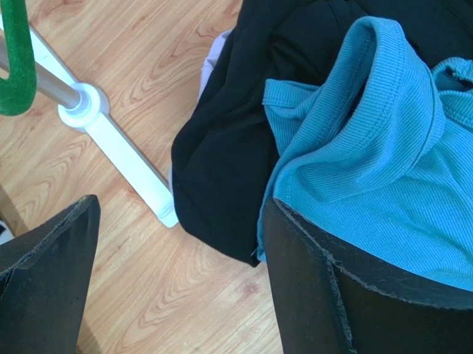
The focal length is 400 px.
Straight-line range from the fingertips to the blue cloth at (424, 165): 7 in.
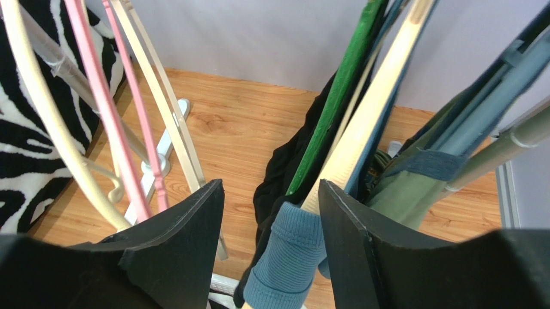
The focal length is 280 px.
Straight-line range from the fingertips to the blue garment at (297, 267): 2 in.
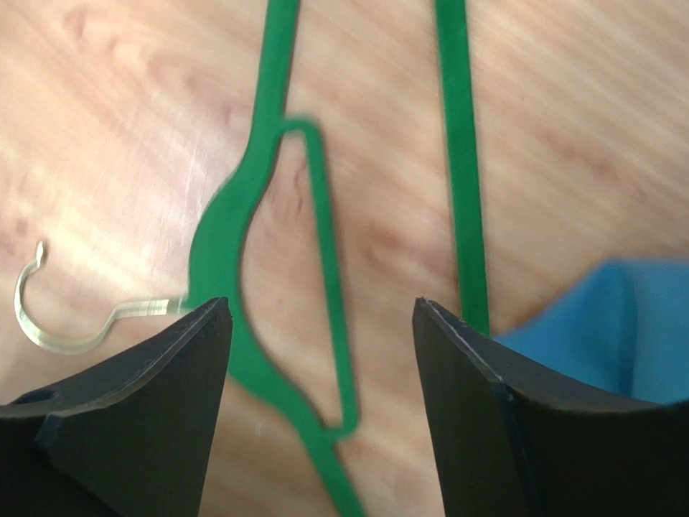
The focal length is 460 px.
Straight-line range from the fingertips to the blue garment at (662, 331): 7 in.
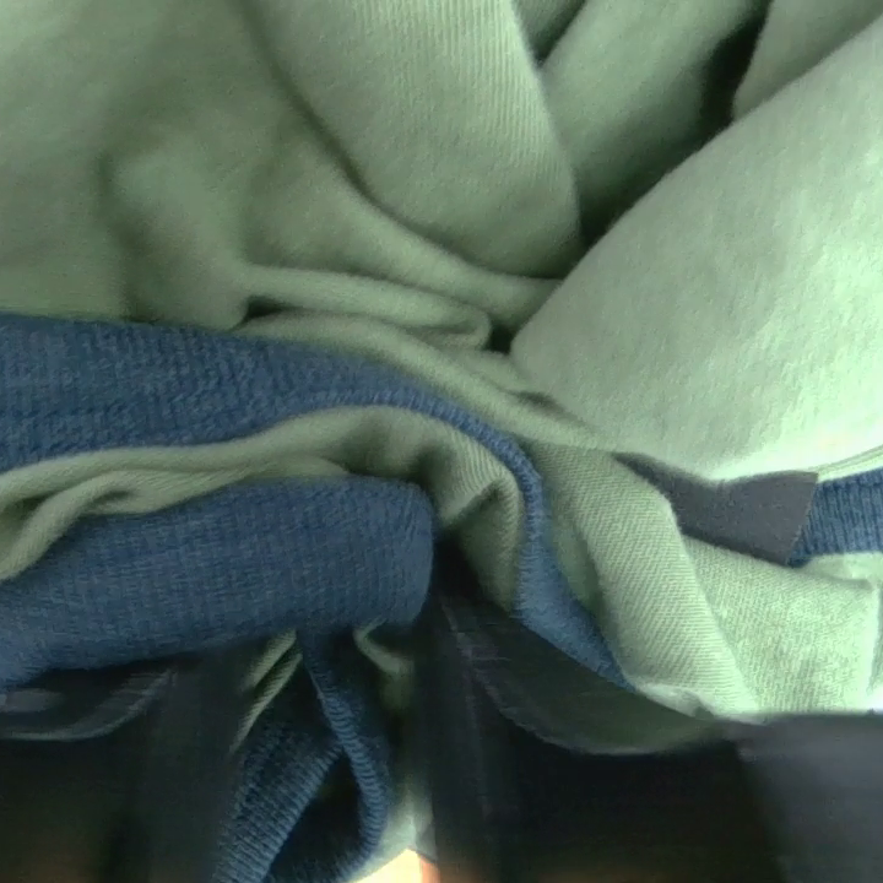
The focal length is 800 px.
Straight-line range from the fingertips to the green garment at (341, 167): 3 in.
